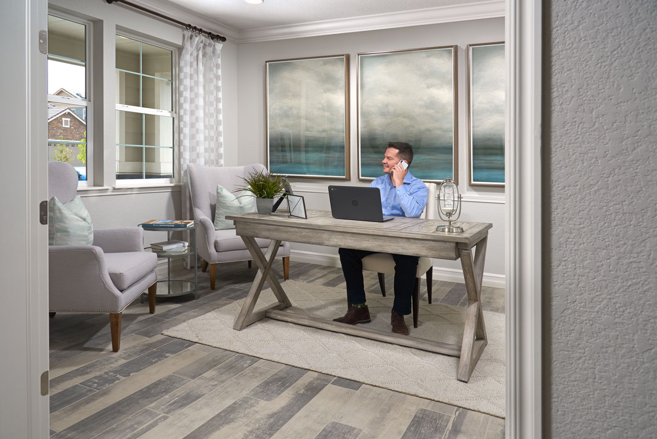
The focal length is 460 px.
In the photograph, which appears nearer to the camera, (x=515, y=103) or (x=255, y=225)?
(x=515, y=103)

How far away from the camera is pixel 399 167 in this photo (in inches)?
123

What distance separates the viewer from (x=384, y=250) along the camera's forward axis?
8.05ft

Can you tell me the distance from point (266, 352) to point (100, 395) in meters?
0.85

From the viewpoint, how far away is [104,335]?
282 cm

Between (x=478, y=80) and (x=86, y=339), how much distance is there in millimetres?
3618

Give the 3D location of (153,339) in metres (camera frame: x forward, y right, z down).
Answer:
(2.78, -1.05, 0.72)

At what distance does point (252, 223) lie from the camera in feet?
9.49

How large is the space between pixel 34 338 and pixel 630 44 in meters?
1.63

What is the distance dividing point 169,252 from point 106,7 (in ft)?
6.83

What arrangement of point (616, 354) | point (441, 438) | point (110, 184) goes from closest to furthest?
point (616, 354) → point (441, 438) → point (110, 184)

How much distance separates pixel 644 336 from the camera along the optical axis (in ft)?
2.38

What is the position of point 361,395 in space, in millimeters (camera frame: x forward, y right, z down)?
(2150, 151, 811)

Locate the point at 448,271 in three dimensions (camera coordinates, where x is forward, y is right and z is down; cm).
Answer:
(442, 114, 50)

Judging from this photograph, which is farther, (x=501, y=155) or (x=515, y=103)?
(x=501, y=155)

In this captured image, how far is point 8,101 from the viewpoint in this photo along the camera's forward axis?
4.24 feet

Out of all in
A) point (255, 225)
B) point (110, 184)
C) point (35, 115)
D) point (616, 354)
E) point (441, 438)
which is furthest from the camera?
point (110, 184)

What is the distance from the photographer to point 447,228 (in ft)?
7.80

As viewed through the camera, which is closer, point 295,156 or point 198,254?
point 198,254

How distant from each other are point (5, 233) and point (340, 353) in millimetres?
1778

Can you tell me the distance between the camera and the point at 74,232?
282 cm

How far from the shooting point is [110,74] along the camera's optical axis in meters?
3.87

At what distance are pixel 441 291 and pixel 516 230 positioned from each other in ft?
11.0
